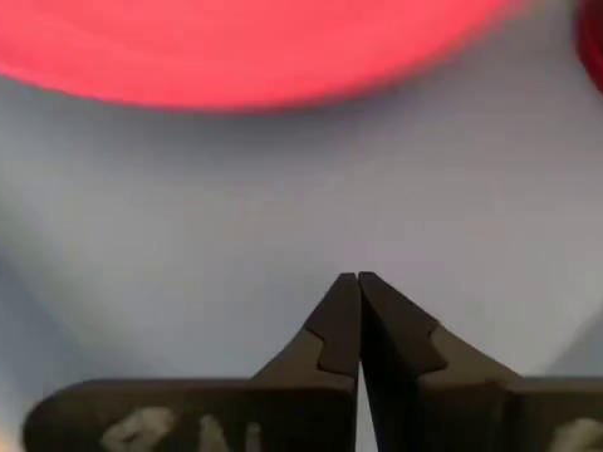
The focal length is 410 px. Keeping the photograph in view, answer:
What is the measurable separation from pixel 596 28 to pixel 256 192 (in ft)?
0.425

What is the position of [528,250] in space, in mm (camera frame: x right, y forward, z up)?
(77, 134, -8)

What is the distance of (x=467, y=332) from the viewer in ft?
0.433

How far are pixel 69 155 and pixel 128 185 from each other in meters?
0.021

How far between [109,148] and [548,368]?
0.162 m

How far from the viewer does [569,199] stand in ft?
0.443

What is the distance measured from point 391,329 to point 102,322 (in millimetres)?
99

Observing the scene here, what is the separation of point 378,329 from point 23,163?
12.5cm

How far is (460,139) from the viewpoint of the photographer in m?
0.136

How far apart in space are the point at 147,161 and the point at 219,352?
0.217ft

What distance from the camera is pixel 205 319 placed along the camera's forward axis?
13.3cm

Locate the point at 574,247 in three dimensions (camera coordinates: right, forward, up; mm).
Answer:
(94, 134, -8)

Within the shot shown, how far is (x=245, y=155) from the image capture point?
0.136m

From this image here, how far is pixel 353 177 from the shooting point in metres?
0.136

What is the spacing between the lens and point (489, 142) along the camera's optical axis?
13.6 centimetres

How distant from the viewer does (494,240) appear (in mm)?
134

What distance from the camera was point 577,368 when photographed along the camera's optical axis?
5.12 inches

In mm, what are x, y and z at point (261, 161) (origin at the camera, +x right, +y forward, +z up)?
(-13, 136, 21)
